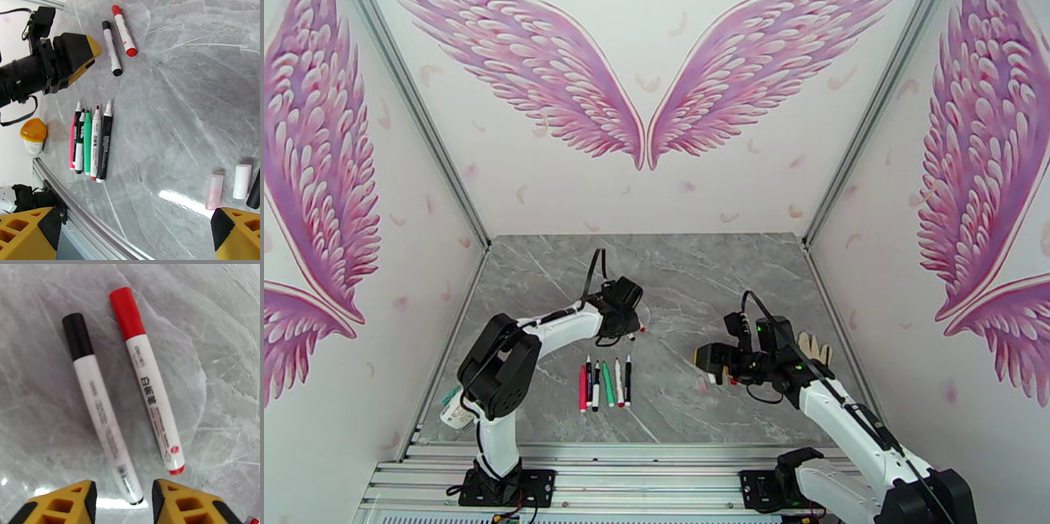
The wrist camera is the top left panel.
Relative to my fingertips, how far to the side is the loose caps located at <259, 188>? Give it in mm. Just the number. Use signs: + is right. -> 107
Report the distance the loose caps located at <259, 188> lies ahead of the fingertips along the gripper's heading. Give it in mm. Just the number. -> 30
